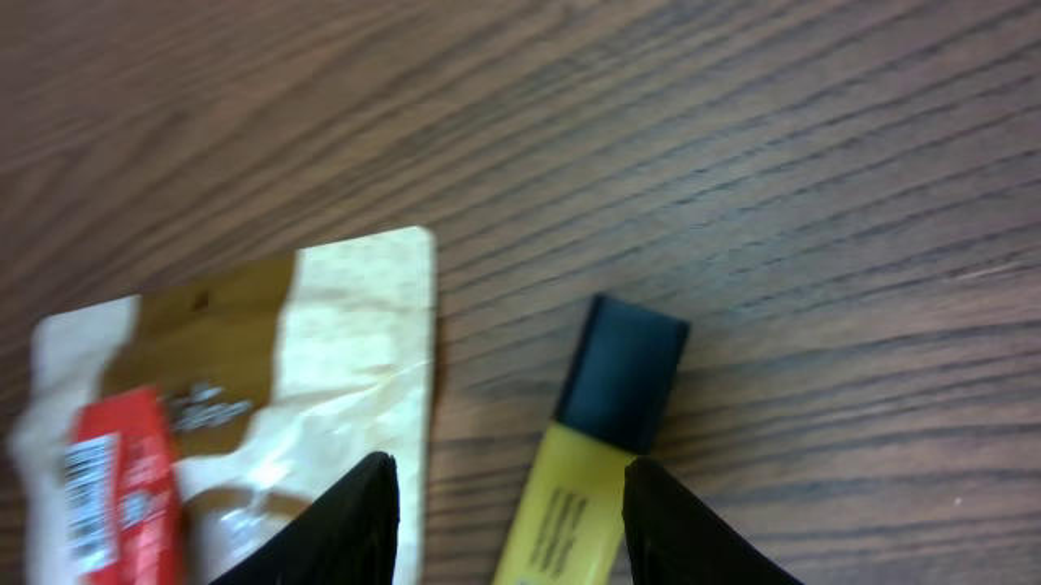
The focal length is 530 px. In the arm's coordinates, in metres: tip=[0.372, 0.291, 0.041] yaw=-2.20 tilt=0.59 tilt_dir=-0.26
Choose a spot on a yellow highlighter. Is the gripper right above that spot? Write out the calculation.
Yellow highlighter: at (565, 533)
Going straight down, the gripper lands at: (548, 451)
Offset right in the picture ≈ 0.004 m
Offset up in the picture ≈ -0.018 m
Picture right, in the arm's axes = (cos(yaw), sin(yaw)) = (cos(-2.20), sin(-2.20)) = (-0.589, -0.808)
Picture up, in the arm's axes = (-sin(yaw), cos(yaw)) = (0.808, -0.589)
Move = offset right × picture right + offset up × picture up = 0.004 × (-0.589, -0.808) + (-0.018) × (0.808, -0.589) = (-0.017, 0.007) m
Target = tip + move = (0.372, 0.291) + (-0.017, 0.007) = (0.355, 0.298) m
Length of the move = √((-0.017)² + 0.007²) = 0.018 m
Lined up (within 0.02 m)? 0.018 < 0.02, so yes
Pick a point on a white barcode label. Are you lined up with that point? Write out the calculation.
White barcode label: at (91, 454)
Going straight down, the gripper lands at: (548, 451)
Offset right in the picture ≈ -0.122 m
Offset up in the picture ≈ -0.004 m
Picture right, in the arm's axes = (cos(yaw), sin(yaw)) = (cos(-2.20), sin(-2.20)) = (-0.589, -0.808)
Picture up, in the arm's axes = (-sin(yaw), cos(yaw)) = (0.808, -0.589)
Move = offset right × picture right + offset up × picture up = -0.122 × (-0.589, -0.808) + (-0.004) × (0.808, -0.589) = (0.069, 0.101) m
Target = tip + move = (0.372, 0.291) + (0.069, 0.101) = (0.441, 0.392) m
Length of the move = √(0.069² + 0.101²) = 0.122 m
Lined up (within 0.02 m)? 0.122 ≥ 0.02, so no
